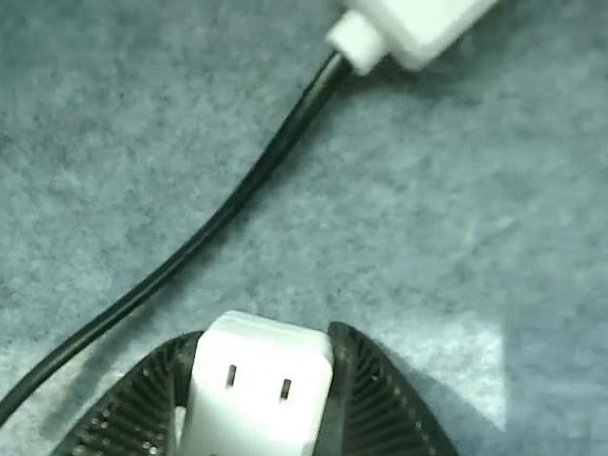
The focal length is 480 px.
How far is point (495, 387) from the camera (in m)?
0.115
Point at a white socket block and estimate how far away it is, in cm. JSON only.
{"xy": [263, 370], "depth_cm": 10.3}
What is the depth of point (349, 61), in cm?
9.6
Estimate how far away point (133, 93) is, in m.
0.113
